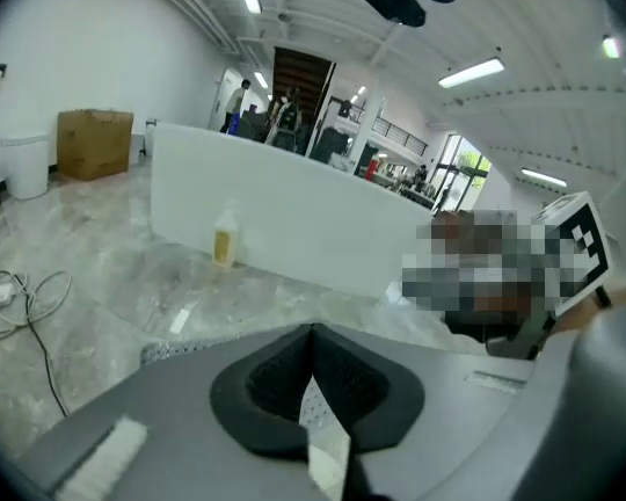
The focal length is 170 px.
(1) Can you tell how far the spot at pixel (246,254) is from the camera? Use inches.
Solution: 33.2
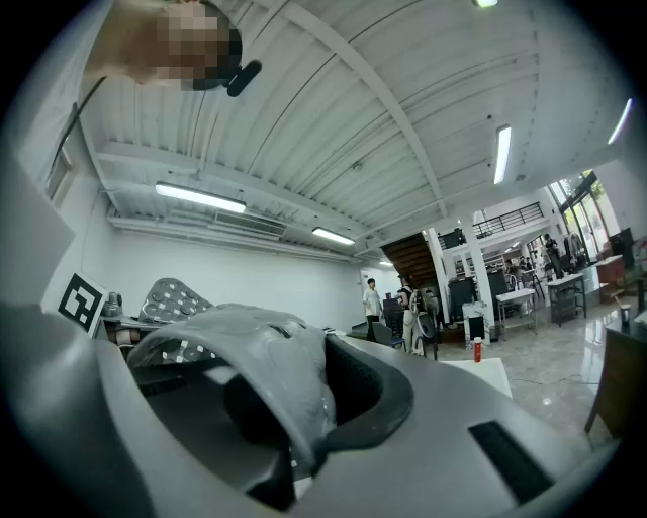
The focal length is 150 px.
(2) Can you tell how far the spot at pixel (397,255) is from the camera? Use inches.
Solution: 167.9
